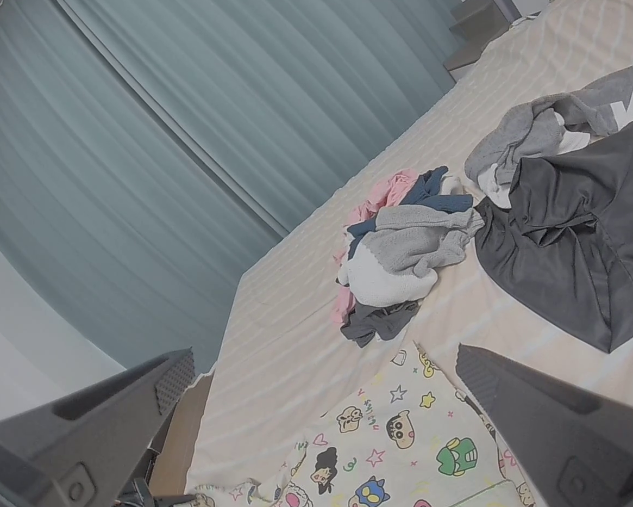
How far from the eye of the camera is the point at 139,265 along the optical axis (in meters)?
1.57

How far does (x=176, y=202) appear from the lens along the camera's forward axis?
1438 mm

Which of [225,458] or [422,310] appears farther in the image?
[225,458]

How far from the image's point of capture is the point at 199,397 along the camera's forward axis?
1857mm

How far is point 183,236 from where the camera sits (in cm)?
153.0

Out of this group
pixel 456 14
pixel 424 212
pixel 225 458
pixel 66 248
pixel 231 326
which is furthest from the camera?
pixel 66 248

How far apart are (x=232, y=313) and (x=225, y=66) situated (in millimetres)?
1179

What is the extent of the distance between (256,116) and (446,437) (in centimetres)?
143.5

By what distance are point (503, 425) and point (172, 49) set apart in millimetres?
1675

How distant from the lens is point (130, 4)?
940 mm

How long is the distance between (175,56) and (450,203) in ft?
4.78

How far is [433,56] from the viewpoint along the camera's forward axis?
1.29 m

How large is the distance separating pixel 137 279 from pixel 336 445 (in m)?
1.69

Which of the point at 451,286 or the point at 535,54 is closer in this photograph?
the point at 451,286

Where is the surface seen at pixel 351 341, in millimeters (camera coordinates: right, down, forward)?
(67, 169, 531)

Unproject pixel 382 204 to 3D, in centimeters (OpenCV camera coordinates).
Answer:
(14.9, -10.8, 61.5)

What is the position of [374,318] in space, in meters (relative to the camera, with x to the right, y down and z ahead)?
(0.099, 0.114, 0.483)

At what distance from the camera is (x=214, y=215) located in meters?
1.50

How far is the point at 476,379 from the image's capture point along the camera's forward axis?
0.300 ft

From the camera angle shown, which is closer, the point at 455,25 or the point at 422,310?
the point at 422,310

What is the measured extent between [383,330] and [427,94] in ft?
4.81

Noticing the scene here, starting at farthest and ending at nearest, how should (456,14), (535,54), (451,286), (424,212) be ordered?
(456,14)
(535,54)
(424,212)
(451,286)

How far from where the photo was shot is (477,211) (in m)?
0.47
